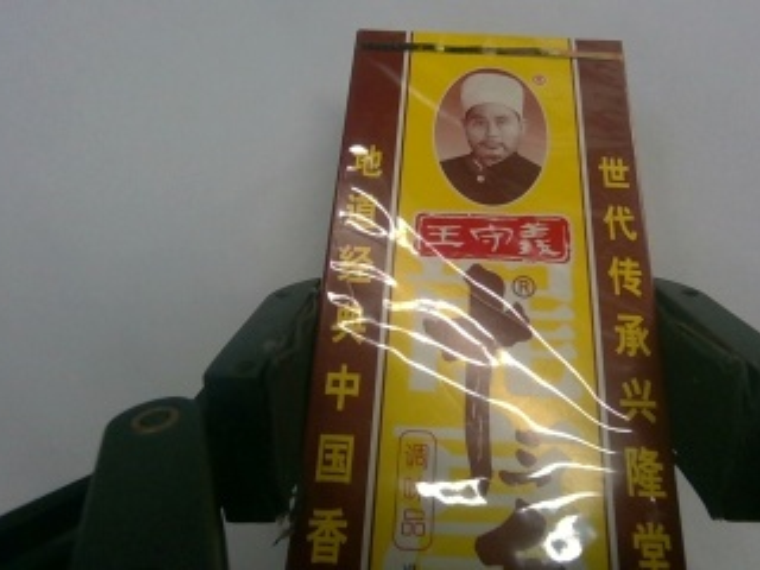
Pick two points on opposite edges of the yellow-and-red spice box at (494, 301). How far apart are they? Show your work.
Actual size ≈ 5.2 cm
Opposite edges: (325, 298), (652, 305)
Apparent size = √((652 − 325)² + (305 − 298)²) = 327 px
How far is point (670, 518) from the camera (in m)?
0.071
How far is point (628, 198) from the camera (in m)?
0.088
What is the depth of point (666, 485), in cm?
7.2
